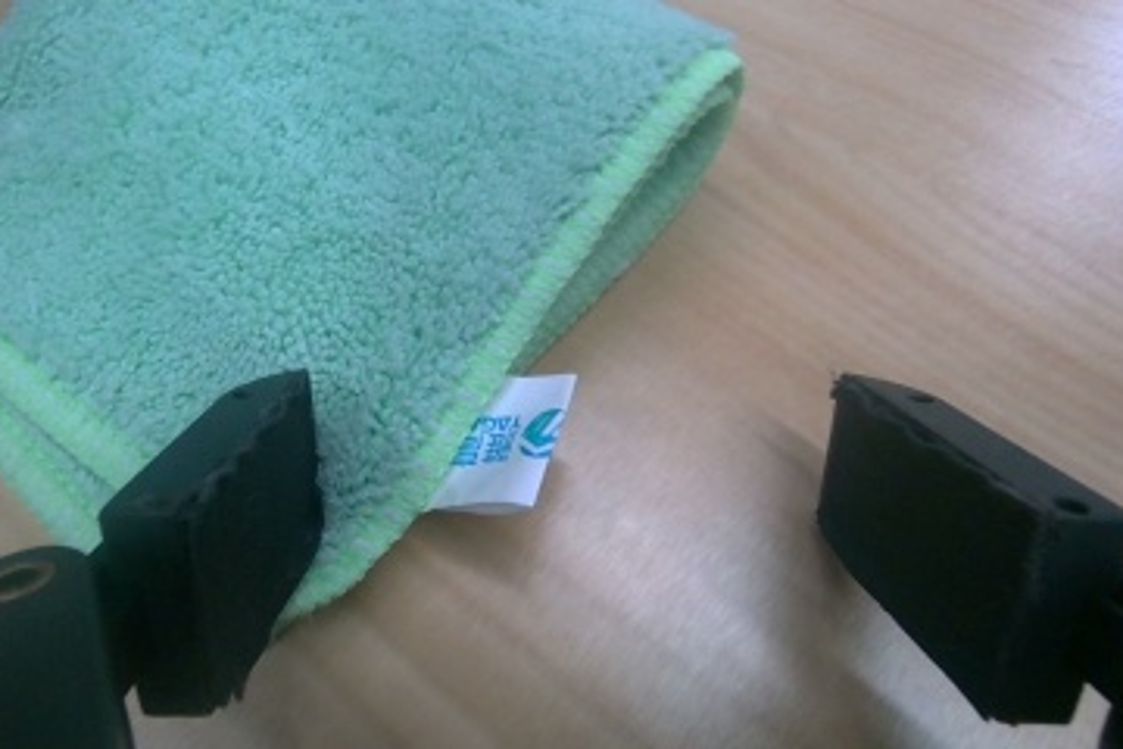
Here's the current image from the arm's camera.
length the small white label please
Answer in cm.
Approx. 1.9 cm
width check, the small white label vs 2.5 cm: is it wider
Write 1 for yes and 0 for no.
0
Tell me how far into the scene the small white label sits, measured from the camera. Answer in cm.
Approx. 8.9 cm
